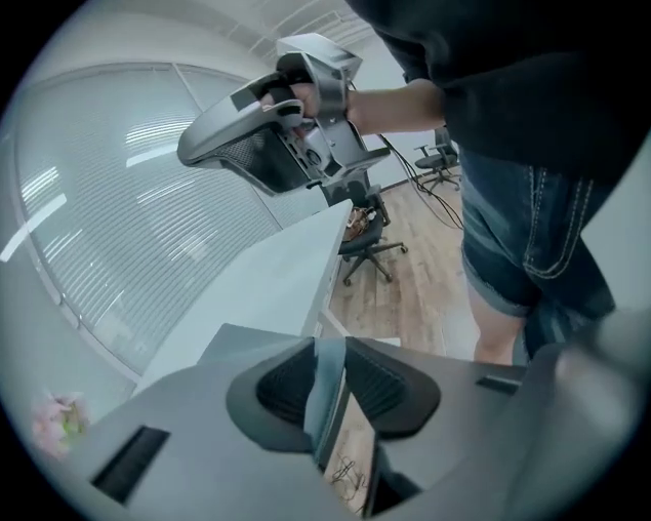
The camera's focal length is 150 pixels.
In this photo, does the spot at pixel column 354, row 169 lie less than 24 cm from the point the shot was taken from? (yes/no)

Yes

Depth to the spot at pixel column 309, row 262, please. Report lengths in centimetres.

29.9 cm

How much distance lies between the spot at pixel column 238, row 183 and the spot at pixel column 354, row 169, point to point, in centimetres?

94.5 cm

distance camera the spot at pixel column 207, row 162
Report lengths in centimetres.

10.5 cm

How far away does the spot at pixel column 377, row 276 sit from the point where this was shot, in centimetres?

130.0 cm

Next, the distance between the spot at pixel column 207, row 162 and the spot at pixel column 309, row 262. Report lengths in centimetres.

22.7 cm

